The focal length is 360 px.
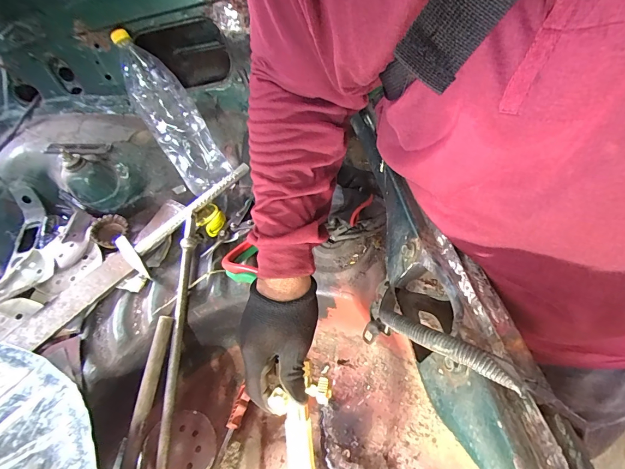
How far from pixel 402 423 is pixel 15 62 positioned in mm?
921

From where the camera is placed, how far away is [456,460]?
0.52 metres

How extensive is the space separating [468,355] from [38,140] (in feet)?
2.73

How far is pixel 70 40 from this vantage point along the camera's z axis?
65.7cm

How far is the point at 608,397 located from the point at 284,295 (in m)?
0.48

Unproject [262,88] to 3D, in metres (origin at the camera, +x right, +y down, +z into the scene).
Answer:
(-0.054, -0.157, 0.384)

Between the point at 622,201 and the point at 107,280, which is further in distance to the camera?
the point at 107,280

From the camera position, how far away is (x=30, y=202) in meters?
0.76

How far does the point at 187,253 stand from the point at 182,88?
0.34 m

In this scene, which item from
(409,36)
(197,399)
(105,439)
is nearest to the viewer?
(409,36)

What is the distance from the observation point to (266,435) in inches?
22.69

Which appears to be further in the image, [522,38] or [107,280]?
[107,280]

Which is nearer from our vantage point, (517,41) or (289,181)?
(517,41)

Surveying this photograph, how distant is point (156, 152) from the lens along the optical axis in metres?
0.76

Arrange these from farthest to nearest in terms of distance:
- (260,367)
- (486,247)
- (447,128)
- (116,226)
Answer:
(116,226), (260,367), (486,247), (447,128)

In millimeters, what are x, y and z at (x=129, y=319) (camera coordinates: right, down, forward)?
(-304, 141, 596)

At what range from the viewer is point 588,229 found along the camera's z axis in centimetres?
21.3

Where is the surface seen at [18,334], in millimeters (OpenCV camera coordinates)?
(-478, 163, 582)

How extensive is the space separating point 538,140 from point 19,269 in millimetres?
814

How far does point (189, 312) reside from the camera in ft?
1.95

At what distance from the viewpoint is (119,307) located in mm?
614

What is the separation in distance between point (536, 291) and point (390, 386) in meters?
0.38

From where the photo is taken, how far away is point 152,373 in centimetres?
53.7
